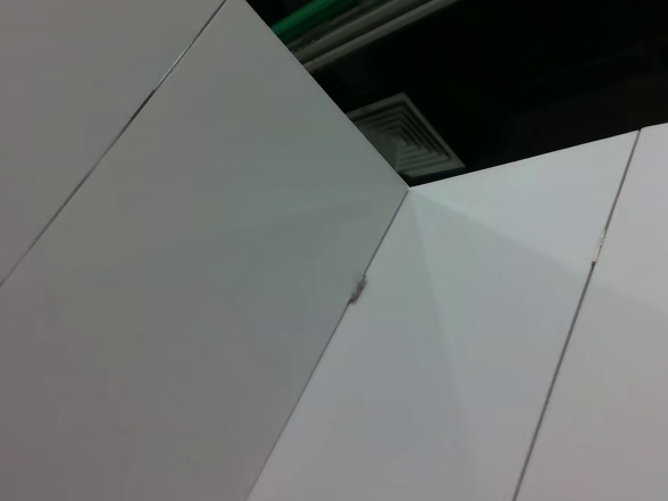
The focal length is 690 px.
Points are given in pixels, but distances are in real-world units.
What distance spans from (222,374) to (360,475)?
0.221m

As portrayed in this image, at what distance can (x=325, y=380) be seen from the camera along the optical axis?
926 mm

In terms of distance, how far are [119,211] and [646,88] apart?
1.907 m

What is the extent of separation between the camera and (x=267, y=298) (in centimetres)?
92.4

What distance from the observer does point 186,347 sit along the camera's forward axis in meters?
0.842

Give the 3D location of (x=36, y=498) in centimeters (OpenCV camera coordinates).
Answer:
(-30.4, 25.4, 71.8)

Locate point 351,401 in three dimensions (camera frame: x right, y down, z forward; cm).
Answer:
(2.2, 18.8, 85.7)

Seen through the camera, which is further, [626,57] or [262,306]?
[626,57]

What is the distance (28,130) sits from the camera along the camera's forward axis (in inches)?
29.72

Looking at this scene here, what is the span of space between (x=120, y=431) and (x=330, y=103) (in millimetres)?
547

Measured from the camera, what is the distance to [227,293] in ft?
2.908

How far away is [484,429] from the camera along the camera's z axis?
0.685m

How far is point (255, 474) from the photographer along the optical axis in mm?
880

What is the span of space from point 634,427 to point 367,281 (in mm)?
501

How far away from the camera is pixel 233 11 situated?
945 mm

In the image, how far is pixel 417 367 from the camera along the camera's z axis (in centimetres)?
81.6

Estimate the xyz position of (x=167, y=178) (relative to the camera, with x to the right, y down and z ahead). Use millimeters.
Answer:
(-205, -89, 853)

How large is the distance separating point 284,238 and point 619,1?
58.30 inches

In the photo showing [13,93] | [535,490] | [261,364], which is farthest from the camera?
[261,364]

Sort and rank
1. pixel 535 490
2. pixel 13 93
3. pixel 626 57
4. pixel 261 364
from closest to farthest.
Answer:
pixel 535 490 → pixel 13 93 → pixel 261 364 → pixel 626 57

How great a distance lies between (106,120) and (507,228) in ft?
1.667

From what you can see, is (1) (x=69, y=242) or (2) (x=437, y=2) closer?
(1) (x=69, y=242)
